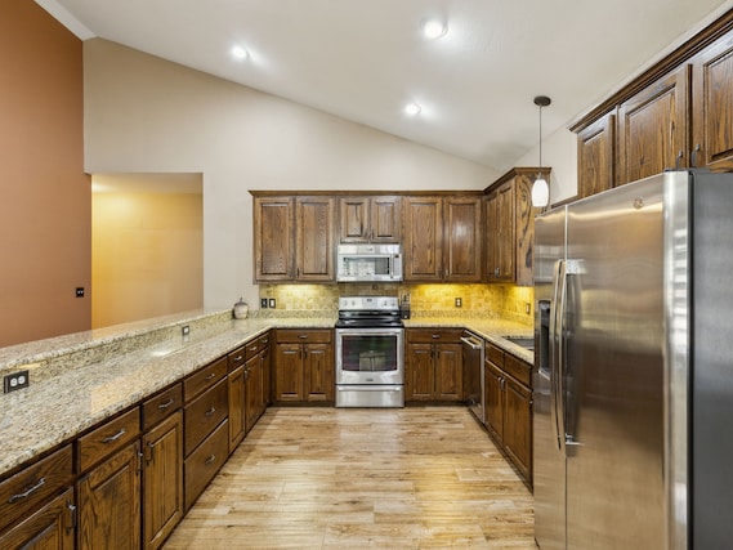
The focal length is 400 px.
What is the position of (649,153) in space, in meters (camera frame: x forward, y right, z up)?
(1.66, 1.18, 0.50)

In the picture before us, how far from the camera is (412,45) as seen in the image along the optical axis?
2.82m

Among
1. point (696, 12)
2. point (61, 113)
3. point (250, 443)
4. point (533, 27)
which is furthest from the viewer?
point (61, 113)

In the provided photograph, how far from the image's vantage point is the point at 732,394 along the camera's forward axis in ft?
3.83

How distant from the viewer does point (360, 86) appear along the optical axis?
380cm

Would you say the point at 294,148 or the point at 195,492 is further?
the point at 294,148

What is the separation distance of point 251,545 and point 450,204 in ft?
11.9

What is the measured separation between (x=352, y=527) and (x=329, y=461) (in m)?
0.79

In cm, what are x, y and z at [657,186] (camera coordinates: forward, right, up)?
(121, 89, 27)

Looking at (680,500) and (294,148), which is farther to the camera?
(294,148)

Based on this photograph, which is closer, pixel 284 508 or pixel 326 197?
pixel 284 508

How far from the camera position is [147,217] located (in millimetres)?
6070

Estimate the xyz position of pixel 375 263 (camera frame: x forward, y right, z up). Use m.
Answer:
(4.46, 0.10, 0.13)

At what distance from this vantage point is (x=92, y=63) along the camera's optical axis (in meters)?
4.77

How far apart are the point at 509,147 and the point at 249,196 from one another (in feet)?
9.89

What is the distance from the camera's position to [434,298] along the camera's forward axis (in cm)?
490

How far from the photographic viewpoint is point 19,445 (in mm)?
1283

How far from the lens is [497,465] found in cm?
302

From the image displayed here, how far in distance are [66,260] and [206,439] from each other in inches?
133

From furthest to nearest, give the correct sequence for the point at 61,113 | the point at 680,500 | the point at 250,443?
the point at 61,113 > the point at 250,443 > the point at 680,500

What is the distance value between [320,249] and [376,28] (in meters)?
2.33

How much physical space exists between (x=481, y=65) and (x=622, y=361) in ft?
7.54

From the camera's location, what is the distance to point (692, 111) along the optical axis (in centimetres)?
145
